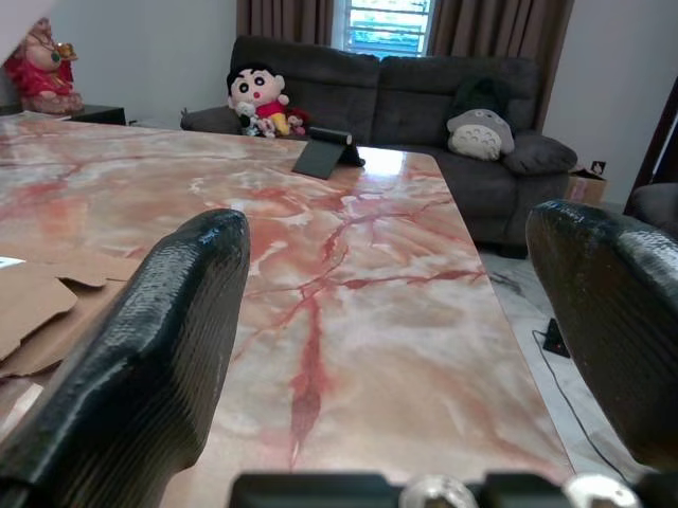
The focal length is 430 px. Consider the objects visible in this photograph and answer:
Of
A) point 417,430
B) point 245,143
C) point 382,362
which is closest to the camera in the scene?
point 417,430

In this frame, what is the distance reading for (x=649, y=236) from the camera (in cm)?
7.1

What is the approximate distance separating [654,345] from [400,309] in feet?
0.916

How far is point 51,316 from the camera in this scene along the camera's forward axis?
0.278 metres

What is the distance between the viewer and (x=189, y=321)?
0.203 ft

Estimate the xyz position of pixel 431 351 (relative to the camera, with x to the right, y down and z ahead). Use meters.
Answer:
(0.066, 0.072, 0.294)

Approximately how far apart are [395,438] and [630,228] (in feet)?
0.611

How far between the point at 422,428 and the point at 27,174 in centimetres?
61.3

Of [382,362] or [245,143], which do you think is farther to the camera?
[245,143]

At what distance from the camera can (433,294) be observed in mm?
364

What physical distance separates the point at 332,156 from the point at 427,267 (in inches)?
12.77

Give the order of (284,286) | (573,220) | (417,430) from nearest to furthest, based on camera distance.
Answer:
(573,220) → (417,430) → (284,286)

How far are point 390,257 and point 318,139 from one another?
346mm

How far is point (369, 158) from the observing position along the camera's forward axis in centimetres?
80.4

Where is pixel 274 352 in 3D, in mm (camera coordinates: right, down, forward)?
(-39, 69, 281)

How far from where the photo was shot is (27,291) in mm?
300

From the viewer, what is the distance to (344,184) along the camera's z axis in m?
0.639

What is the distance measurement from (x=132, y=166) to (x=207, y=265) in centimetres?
65.6

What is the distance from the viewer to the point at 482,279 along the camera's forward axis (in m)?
0.395

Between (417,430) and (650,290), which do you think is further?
(417,430)

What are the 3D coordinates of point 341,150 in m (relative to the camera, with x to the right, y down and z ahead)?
(0.010, -0.151, 0.678)

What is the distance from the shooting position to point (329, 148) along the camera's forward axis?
2.253ft
